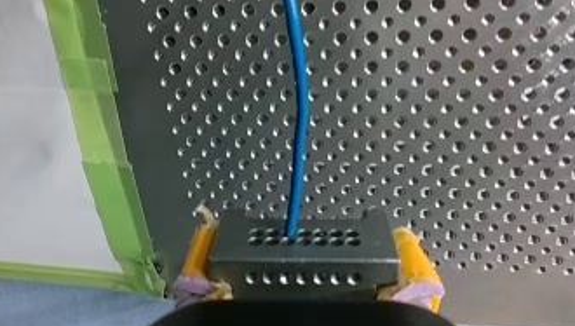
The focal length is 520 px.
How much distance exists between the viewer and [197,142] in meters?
0.409

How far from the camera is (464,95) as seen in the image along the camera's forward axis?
1.151 feet

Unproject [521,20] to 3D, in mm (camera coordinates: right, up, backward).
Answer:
(142, 87, -317)

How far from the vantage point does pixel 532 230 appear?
1.285ft

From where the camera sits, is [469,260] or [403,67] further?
[469,260]

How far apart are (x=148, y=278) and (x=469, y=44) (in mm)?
352

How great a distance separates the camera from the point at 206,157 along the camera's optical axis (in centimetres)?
41.6

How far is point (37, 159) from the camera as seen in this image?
0.456m

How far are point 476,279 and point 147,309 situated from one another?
0.351 m

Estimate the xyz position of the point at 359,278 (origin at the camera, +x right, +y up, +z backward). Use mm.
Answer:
(16, -25, -115)

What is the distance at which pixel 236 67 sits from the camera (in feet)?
1.210

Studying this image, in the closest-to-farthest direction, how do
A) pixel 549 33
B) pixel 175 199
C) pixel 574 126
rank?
pixel 549 33 → pixel 574 126 → pixel 175 199

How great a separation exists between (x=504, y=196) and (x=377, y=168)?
3.70 inches

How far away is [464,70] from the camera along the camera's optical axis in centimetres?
34.0

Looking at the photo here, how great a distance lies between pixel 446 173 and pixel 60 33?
0.976 feet

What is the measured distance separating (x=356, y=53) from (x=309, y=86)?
4.0 cm

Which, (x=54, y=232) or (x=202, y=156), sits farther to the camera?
(x=54, y=232)

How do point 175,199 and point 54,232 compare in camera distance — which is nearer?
point 175,199

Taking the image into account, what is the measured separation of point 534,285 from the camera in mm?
418

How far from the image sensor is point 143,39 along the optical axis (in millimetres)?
372

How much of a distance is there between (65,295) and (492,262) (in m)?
0.442

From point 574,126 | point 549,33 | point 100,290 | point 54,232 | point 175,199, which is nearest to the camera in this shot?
point 549,33

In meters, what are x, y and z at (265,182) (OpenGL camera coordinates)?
(-0.017, -0.015, -0.416)
